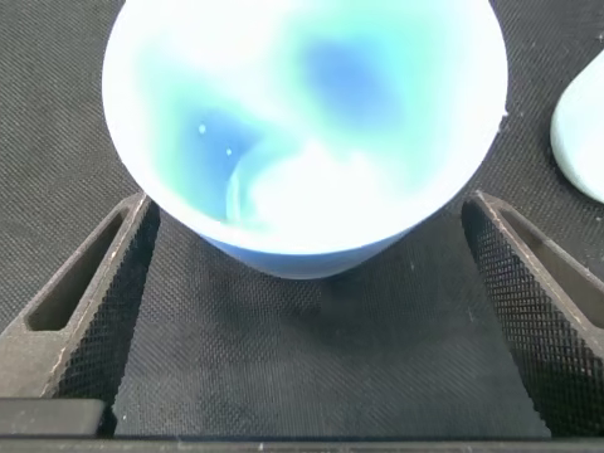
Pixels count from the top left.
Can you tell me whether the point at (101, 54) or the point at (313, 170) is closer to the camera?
Pretty sure it's the point at (313, 170).

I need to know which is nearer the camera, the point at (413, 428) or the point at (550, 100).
The point at (413, 428) is the nearer one.

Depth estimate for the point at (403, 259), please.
Roughly 17.2 cm.

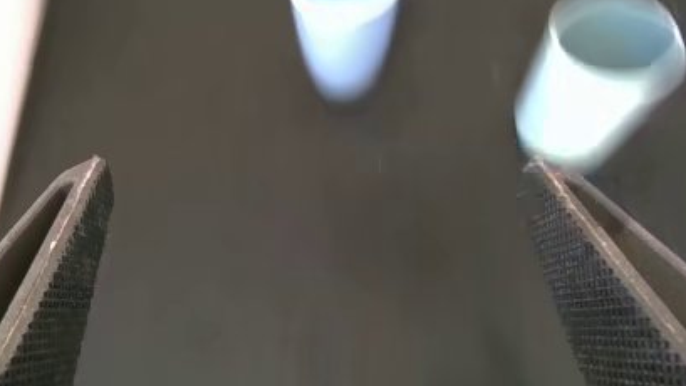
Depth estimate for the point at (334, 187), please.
Roughly 41.4 cm.

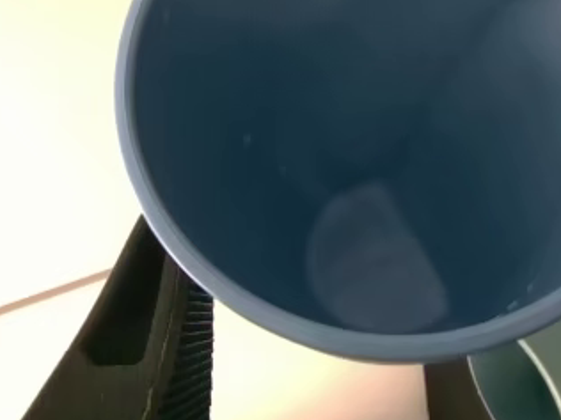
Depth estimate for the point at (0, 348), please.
Roughly 53.8 cm.

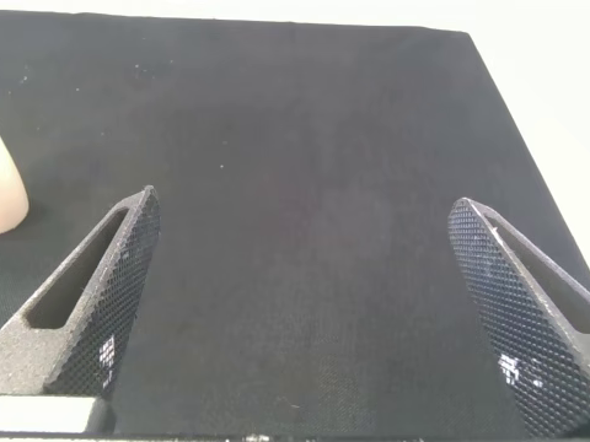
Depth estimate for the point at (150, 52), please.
Roughly 55.1 cm.

